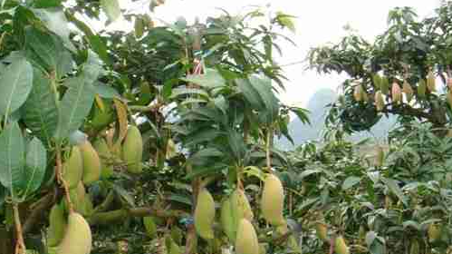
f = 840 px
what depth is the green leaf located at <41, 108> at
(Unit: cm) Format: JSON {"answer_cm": 168.5}
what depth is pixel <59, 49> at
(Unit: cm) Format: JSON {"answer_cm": 184.4}
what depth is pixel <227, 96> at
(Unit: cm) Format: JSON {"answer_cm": 207.6}
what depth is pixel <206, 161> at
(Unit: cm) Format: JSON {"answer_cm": 217.3}
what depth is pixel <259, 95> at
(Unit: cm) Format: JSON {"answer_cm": 197.8}
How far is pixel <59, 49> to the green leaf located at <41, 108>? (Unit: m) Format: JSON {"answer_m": 0.214}
